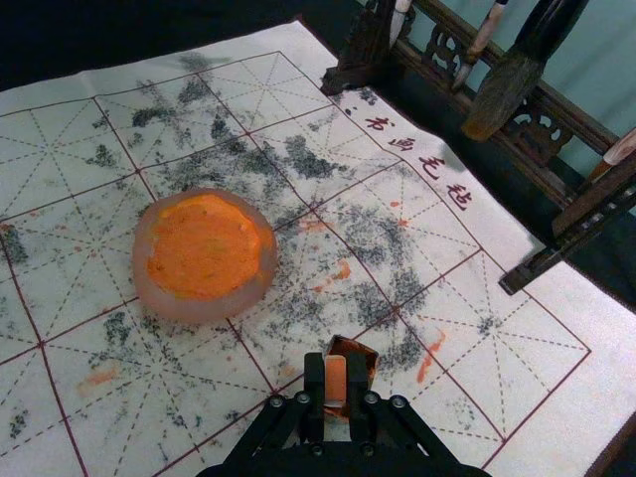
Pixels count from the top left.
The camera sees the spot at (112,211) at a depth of 282 mm.
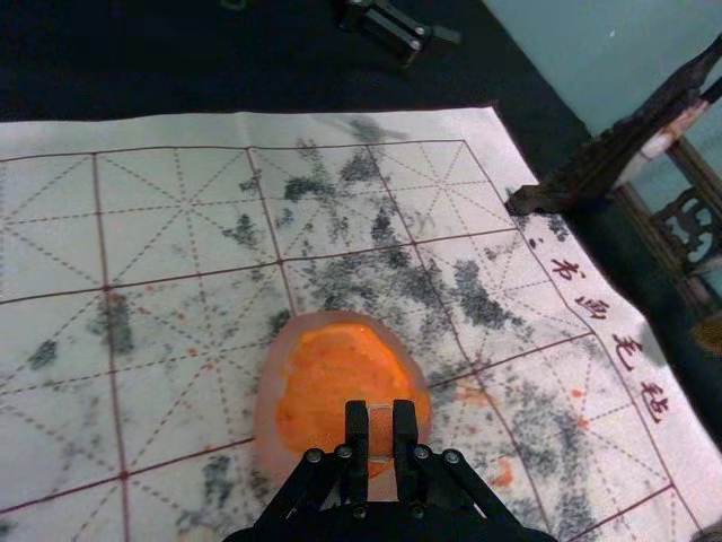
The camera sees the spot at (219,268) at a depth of 268 mm.
